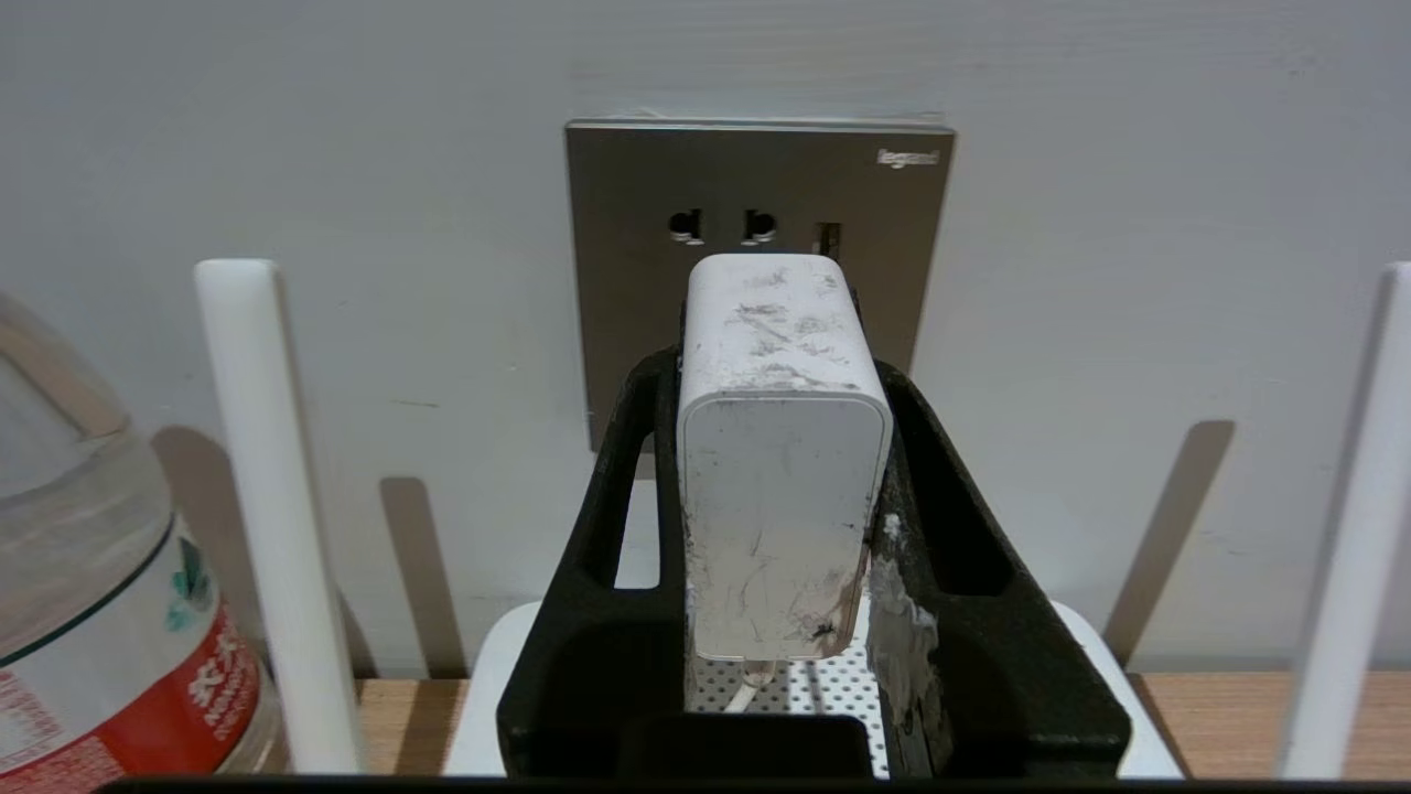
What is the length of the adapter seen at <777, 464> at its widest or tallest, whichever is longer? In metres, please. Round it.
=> About 0.07 metres.
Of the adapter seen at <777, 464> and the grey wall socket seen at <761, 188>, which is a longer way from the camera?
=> The grey wall socket is more distant.
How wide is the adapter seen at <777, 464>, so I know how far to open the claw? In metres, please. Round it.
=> Looks like 0.03 metres.
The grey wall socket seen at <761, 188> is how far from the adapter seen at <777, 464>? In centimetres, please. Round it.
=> About 9 centimetres.
